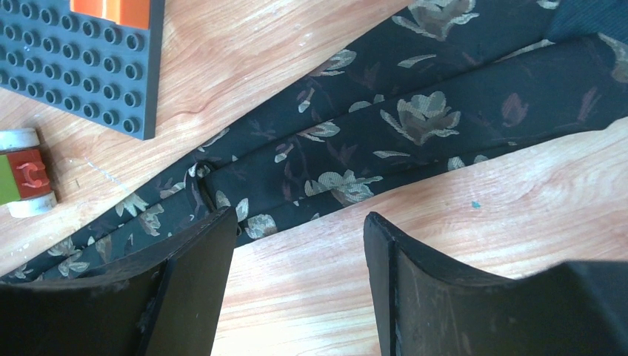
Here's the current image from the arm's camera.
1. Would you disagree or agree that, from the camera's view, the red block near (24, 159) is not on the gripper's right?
Agree
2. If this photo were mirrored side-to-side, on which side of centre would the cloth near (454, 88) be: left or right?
Left
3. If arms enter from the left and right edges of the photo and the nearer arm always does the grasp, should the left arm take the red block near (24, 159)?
Yes
